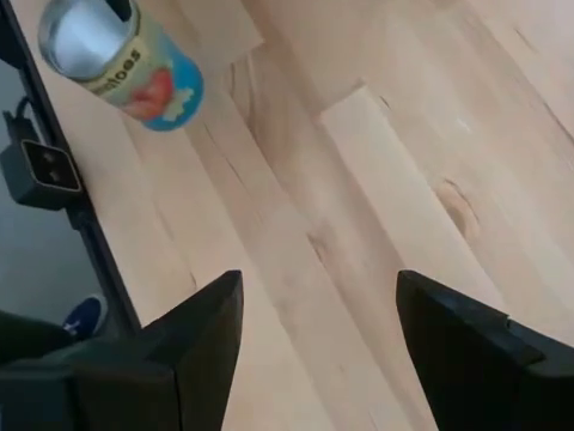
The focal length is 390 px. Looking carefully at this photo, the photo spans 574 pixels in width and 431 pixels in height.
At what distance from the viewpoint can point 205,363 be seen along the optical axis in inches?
2.76

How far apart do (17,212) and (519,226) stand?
5.190 feet

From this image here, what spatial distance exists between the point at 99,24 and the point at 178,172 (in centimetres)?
12.4

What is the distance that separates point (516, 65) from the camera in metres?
0.268

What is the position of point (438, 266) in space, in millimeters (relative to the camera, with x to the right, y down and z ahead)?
(103, 34, 262)

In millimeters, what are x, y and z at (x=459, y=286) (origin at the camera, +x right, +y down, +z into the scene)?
(115, 47, 257)

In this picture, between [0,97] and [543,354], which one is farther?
[0,97]

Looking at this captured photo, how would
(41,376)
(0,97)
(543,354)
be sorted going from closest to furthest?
(41,376)
(543,354)
(0,97)

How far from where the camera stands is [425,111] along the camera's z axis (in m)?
0.278

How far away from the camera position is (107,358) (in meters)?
0.060

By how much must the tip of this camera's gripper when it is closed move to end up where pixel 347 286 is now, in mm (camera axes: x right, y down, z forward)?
(32, 31, 165)

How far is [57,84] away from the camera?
361 mm

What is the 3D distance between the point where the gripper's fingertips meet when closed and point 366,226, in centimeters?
17.4

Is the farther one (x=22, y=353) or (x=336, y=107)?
(x=22, y=353)

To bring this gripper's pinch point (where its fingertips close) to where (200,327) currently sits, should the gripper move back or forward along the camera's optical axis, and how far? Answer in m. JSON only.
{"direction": "back", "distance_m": 0.038}

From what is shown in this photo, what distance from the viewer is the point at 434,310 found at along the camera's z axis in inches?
3.30

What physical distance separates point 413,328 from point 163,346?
0.201 feet

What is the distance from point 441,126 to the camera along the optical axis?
27.4 centimetres

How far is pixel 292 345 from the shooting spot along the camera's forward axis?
0.277 metres

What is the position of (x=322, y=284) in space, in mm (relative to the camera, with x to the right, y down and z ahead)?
(25, 49, 278)

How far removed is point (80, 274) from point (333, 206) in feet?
4.135

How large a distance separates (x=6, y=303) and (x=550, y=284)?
160.7 centimetres

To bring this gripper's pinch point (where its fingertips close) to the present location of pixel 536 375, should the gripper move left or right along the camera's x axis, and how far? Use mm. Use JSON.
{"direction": "right", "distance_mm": 25}

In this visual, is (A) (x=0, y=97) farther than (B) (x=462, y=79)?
Yes

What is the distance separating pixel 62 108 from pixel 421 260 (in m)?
0.337

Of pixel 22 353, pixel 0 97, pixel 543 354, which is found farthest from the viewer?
pixel 0 97

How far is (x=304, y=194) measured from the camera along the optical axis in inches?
11.44
